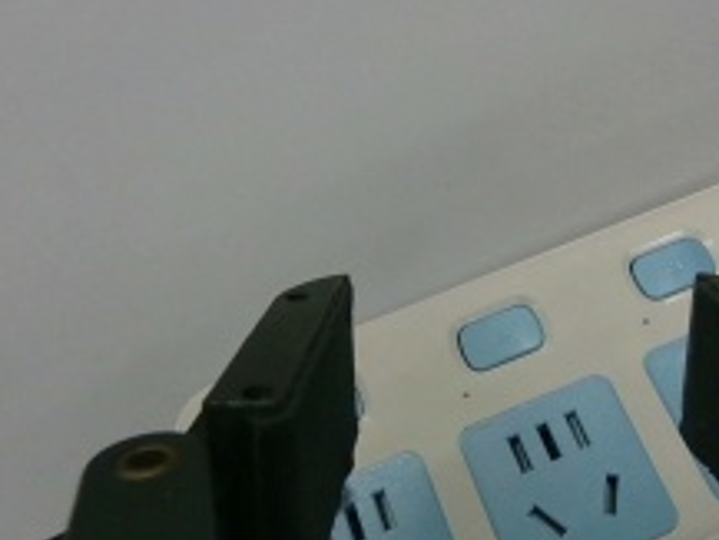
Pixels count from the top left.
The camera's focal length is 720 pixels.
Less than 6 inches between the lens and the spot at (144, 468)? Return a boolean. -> true
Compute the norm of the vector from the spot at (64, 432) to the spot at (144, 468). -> roughly 5.6 inches
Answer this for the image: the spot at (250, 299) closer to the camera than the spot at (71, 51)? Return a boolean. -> true
